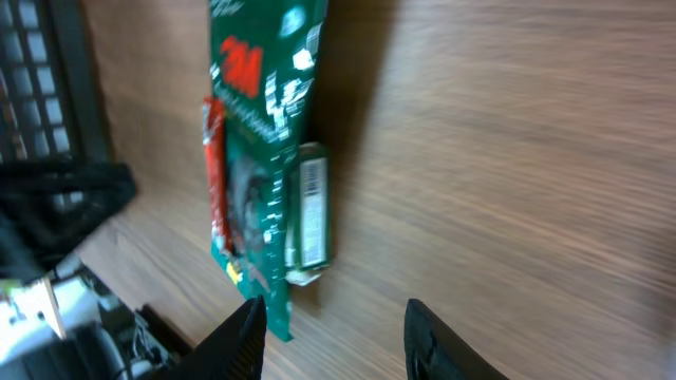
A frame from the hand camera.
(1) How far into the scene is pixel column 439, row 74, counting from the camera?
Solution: Approx. 18.2 centimeters
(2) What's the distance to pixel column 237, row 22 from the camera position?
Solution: Approx. 22.7 centimeters
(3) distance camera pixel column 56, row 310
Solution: Approx. 186.7 centimeters
